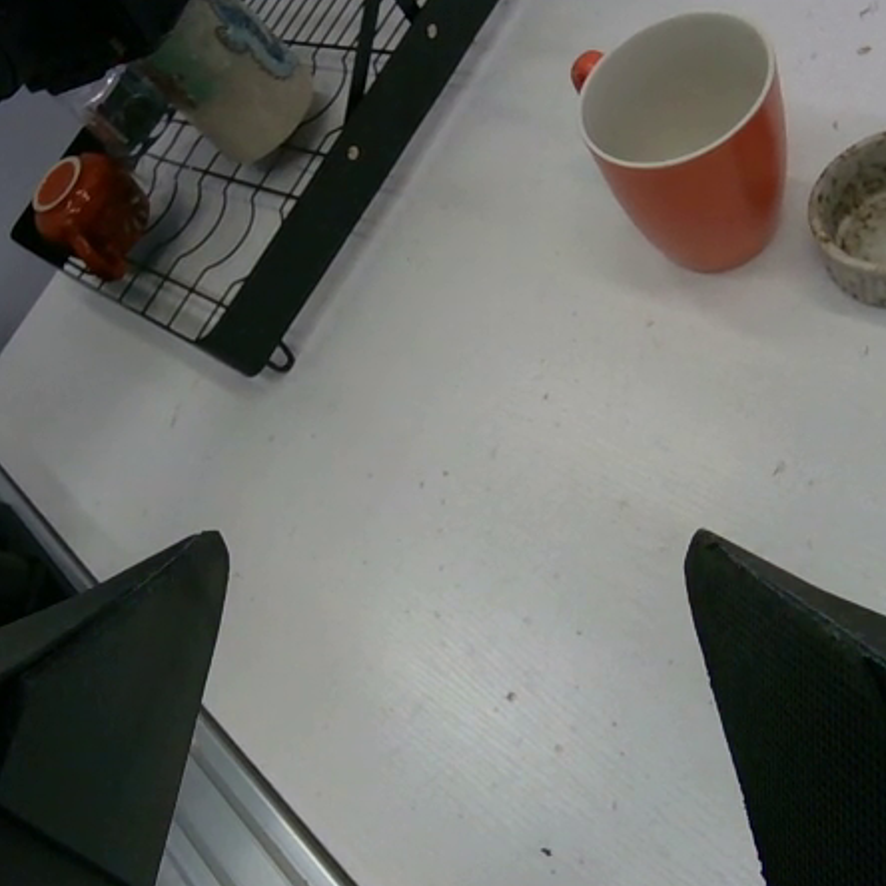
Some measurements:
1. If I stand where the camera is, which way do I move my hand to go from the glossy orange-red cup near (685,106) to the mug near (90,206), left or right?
Left.
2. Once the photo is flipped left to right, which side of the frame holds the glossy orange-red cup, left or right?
Left.
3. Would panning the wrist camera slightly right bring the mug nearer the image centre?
No.
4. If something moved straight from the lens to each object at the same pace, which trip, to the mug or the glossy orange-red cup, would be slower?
The mug.
